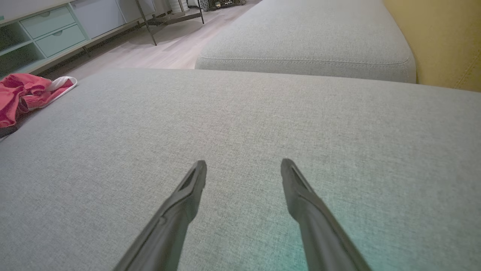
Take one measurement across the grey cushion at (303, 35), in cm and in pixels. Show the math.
Actual size ≈ 48.8 cm
Edge pixels: (223, 30), (406, 42)
Size in the image = √((406 - 223)² + (42 - 30)²) = 183 px
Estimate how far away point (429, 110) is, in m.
0.192
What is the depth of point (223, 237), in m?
0.129
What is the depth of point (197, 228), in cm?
13.6
